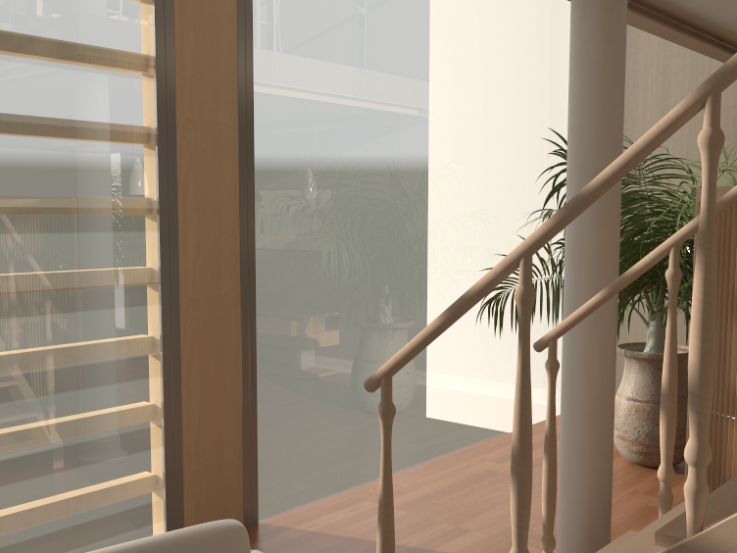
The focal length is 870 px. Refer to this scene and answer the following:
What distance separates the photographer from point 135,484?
3756 millimetres

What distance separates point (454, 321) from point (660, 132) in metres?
0.68

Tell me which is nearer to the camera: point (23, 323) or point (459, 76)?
point (23, 323)

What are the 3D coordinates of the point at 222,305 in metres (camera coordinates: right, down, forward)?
(-0.68, 0.14, 4.09)

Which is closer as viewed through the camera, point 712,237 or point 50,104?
point 712,237

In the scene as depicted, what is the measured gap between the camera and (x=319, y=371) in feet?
15.2

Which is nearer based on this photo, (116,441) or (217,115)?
(116,441)

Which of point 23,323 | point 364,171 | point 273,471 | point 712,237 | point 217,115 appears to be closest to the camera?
point 712,237

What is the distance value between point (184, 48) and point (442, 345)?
2532mm

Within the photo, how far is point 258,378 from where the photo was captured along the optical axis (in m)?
4.30

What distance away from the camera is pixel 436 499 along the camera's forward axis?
4.70 metres

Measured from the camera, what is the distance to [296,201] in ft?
14.6

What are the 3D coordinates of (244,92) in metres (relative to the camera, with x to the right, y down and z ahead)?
(-0.59, -0.87, 4.13)

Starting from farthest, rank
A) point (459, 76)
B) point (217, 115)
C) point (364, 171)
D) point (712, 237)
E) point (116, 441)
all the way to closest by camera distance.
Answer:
1. point (459, 76)
2. point (364, 171)
3. point (217, 115)
4. point (116, 441)
5. point (712, 237)

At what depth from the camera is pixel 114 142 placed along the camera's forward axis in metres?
3.61

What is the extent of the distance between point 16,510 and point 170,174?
1520 mm

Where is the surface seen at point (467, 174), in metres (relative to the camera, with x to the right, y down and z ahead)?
(0.64, -0.66, 5.62)

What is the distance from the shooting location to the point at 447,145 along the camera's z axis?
214 inches

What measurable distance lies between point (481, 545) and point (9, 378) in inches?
87.4

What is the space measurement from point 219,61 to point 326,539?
2.29 meters

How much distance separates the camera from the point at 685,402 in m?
5.20

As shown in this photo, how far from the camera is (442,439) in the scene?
5554 millimetres

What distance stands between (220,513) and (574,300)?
6.62 ft
